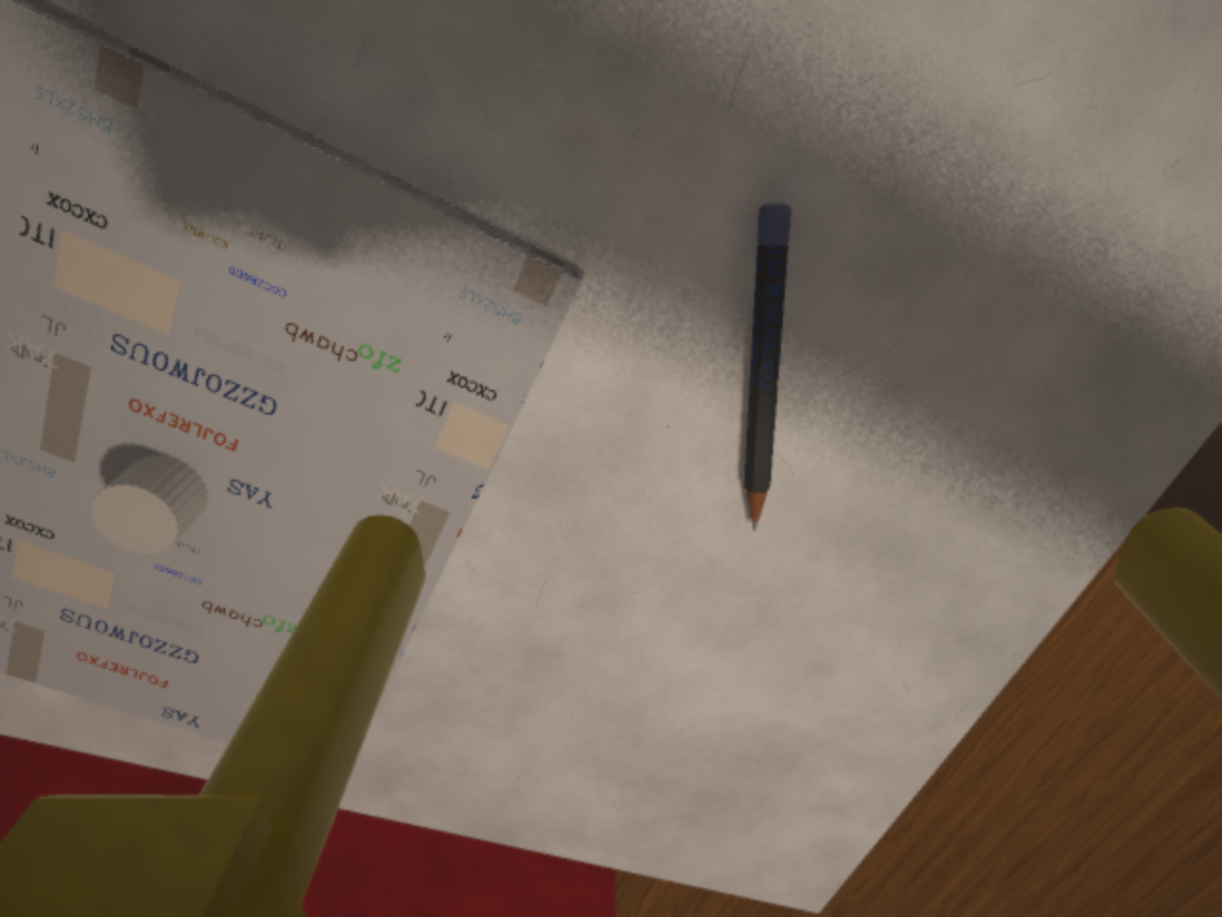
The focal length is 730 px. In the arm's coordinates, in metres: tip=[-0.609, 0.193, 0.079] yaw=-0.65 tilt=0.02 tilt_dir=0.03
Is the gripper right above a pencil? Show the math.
Pencil: pixel (766, 350)
Going straight down, the gripper lands at: (689, 310)
Error right in the picture ≈ 0.023 m
Error up in the picture ≈ -0.011 m
Picture right, in the arm's axes = (cos(yaw), sin(yaw)) = (cos(-0.65), sin(-0.65)) = (0.796, -0.605)
Picture up, in the arm's axes = (-sin(yaw), cos(yaw)) = (0.605, 0.796)
Move = error right * picture right + error up * picture up = 0.023 * (0.796, -0.605) + (-0.011) * (0.605, 0.796) = (0.012, -0.023) m
New position = tip + move = (-0.609, 0.193) + (0.012, -0.023) = (-0.597, 0.170) m
Length of the move = sqrt(0.012^2 + (-0.023)^2) = 0.026 m
Lined up (within 0.02 m)? 0.026 >= 0.02, so no
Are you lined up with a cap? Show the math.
Cap: pixel (149, 505)
Going straight down, the gripper lands at: (689, 310)
Error right in the picture ≈ -0.166 m
Error up in the picture ≈ -0.047 m
Picture right, in the arm's axes = (cos(yaw), sin(yaw)) = (cos(-0.65), sin(-0.65)) = (0.796, -0.605)
Picture up, in the arm's axes = (-sin(yaw), cos(yaw)) = (0.605, 0.796)
Move = error right * picture right + error up * picture up = -0.166 * (0.796, -0.605) + (-0.047) * (0.605, 0.796) = (-0.161, 0.063) m
New position = tip + move = (-0.609, 0.193) + (-0.161, 0.063) = (-0.770, 0.256) m
Length of the move = sqrt((-0.161)^2 + 0.063^2) = 0.173 m
Lined up (within 0.02 m)? 0.173 >= 0.02, so no
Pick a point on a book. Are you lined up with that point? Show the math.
Book: pixel (226, 367)
Going straight down, the gripper lands at: (689, 310)
Error right in the picture ≈ -0.141 m
Error up in the picture ≈ -0.011 m
Picture right, in the arm's axes = (cos(yaw), sin(yaw)) = (cos(-0.65), sin(-0.65)) = (0.796, -0.605)
Picture up, in the arm's axes = (-sin(yaw), cos(yaw)) = (0.605, 0.796)
Move = error right * picture right + error up * picture up = -0.141 * (0.796, -0.605) + (-0.011) * (0.605, 0.796) = (-0.119, 0.077) m
New position = tip + move = (-0.609, 0.193) + (-0.119, 0.077) = (-0.728, 0.270) m
Length of the move = sqrt((-0.119)^2 + 0.077^2) = 0.142 m
Lined up (within 0.02 m)? 0.142 >= 0.02, so no
